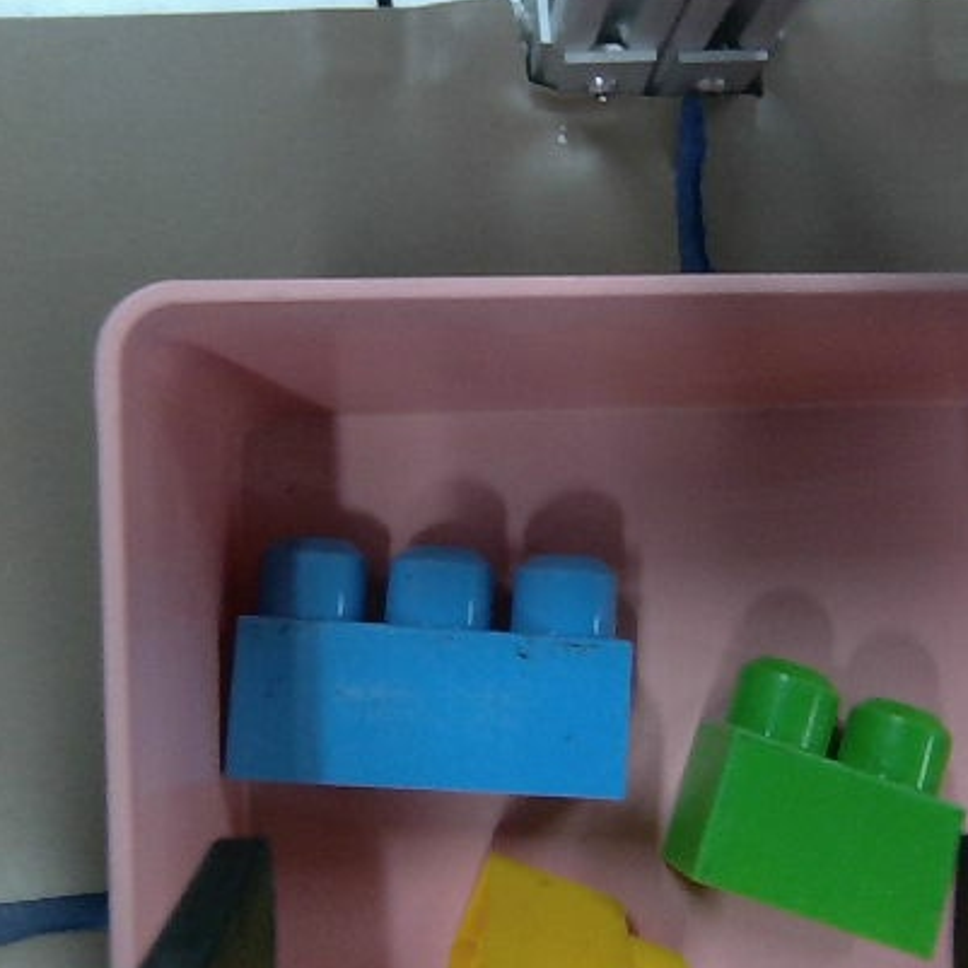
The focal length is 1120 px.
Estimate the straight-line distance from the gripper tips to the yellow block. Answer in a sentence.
The gap from the gripper tips to the yellow block is around 122 mm.
